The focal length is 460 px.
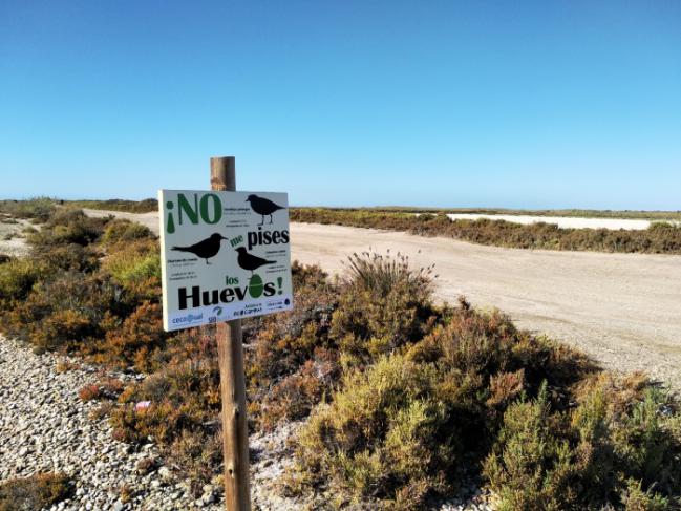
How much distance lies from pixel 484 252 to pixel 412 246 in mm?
3009

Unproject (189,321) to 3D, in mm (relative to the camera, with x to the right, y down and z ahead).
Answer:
(-900, 394, 2714)

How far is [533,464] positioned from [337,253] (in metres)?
13.3

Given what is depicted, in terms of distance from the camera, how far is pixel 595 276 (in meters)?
11.9

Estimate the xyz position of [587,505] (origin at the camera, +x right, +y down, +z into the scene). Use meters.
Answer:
(1.90, 1.93, 3.51)

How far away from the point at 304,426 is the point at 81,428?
8.92 feet

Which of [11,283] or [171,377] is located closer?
[171,377]

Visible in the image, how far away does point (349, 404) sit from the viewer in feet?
14.5

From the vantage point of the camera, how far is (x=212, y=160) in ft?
9.81

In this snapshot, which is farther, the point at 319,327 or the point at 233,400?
the point at 319,327

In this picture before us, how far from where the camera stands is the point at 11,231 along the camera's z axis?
27211 mm

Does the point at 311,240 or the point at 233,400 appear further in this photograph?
the point at 311,240

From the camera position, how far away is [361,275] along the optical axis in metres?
7.80

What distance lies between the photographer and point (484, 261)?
14393mm

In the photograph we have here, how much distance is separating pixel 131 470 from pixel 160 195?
3.33m

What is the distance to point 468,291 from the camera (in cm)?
993

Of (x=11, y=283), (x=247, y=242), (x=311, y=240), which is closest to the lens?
(x=247, y=242)

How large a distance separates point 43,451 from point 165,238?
393 centimetres

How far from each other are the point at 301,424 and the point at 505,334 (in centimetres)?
282

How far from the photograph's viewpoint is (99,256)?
16010 millimetres

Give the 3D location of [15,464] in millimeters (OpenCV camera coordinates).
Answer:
(-3399, 2183, 4762)

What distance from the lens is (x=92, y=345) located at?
7446 mm

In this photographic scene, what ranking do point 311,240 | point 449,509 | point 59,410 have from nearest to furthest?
1. point 449,509
2. point 59,410
3. point 311,240
